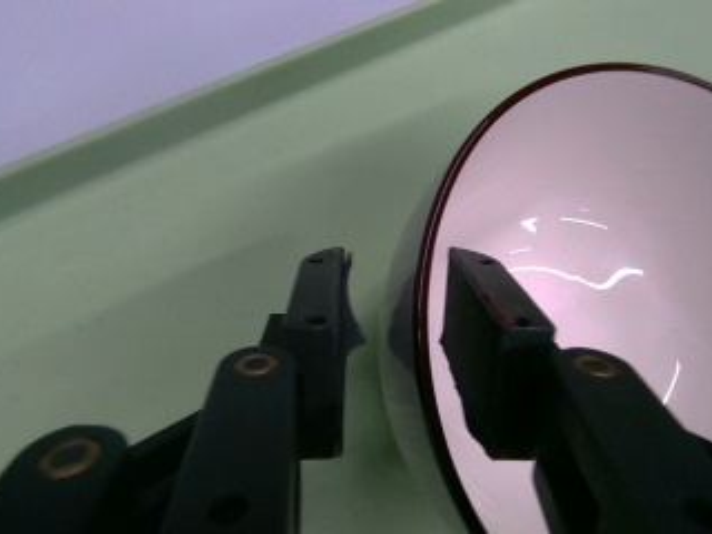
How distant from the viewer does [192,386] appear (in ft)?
0.413

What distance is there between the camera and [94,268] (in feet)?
0.411

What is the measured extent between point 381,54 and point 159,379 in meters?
0.124

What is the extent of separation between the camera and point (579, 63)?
0.188m

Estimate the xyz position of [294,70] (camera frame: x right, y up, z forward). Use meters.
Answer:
(-0.019, 0.060, 0.146)

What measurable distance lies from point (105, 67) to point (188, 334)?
0.082 meters

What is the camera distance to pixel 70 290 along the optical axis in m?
0.123

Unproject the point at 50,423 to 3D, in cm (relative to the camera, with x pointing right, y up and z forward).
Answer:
(-7.5, -3.8, 11.5)

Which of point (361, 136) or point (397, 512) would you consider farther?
point (361, 136)

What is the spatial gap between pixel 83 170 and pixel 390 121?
9.3 centimetres

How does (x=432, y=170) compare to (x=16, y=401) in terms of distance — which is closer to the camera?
(x=16, y=401)

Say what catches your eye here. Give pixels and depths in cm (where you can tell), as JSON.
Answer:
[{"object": "bowl", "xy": [637, 223]}, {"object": "tray floor", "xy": [103, 248], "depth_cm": 12.7}]

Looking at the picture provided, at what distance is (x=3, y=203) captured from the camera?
119mm

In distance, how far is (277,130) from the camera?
5.81 inches

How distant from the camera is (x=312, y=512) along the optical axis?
127mm

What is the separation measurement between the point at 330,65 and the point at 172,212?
2.68 inches

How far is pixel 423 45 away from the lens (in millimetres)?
170
